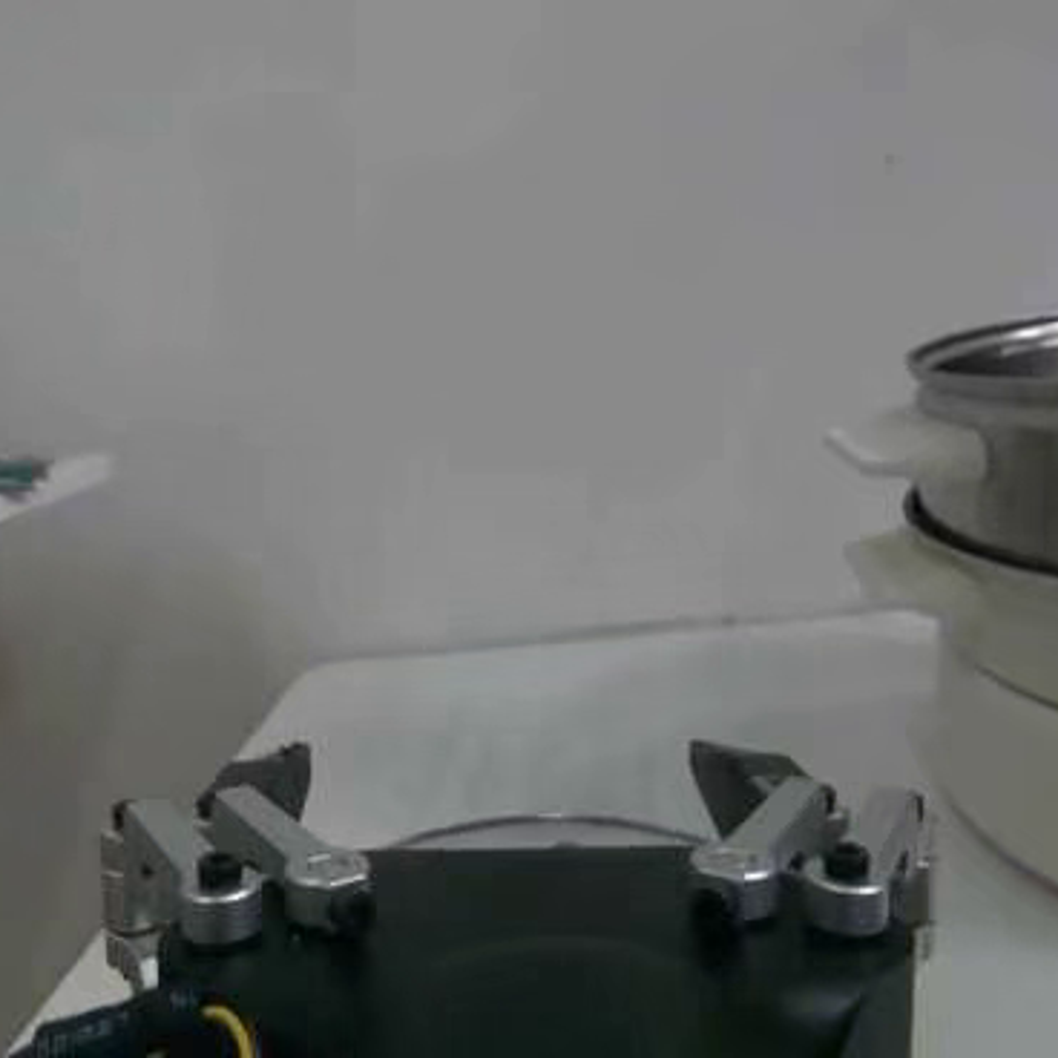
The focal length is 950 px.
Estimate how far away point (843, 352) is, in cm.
68.4
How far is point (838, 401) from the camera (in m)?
0.69
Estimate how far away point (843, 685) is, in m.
0.61
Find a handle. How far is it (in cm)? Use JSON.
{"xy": [901, 447], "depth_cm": 38.7}
